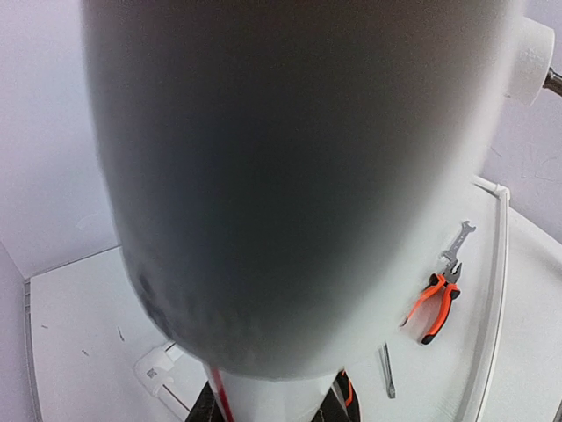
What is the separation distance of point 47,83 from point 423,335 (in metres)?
0.649

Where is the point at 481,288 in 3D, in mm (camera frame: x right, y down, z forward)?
(367, 145, 422)

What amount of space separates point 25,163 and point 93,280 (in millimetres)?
219

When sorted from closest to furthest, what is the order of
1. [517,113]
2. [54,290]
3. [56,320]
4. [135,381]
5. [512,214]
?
[135,381] < [56,320] < [54,290] < [517,113] < [512,214]

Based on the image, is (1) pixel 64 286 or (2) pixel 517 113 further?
(2) pixel 517 113

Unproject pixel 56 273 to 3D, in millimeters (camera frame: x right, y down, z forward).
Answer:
(-372, 117, 416)

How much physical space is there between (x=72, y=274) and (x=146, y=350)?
0.662 ft

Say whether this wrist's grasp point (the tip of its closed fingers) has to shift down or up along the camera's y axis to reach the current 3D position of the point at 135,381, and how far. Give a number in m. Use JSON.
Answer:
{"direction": "down", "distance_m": 0.171}

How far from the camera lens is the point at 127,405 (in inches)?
11.17

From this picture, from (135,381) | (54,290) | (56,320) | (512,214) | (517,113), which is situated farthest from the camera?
(512,214)

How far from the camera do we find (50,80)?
318 millimetres

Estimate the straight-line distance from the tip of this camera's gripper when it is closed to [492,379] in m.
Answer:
0.433

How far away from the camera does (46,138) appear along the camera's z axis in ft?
1.181

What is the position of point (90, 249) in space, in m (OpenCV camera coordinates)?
(-0.325, 0.077, 0.465)

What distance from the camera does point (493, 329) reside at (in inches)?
14.33

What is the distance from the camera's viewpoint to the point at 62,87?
13.21 inches

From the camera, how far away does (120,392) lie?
0.969 ft

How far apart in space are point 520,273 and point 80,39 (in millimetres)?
853

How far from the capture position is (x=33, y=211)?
1.322ft

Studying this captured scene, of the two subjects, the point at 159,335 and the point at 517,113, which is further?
the point at 517,113

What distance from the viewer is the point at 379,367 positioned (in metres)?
0.337

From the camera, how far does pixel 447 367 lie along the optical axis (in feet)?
1.074

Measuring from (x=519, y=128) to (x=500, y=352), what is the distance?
0.514m

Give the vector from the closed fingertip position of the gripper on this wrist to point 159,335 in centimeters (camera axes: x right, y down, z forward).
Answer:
(-15.3, 12.3, 26.9)

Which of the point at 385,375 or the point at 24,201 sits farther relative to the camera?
the point at 24,201

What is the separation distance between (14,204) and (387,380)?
627mm

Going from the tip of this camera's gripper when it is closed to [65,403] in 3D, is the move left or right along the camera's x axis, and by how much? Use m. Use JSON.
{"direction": "left", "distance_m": 0.270}
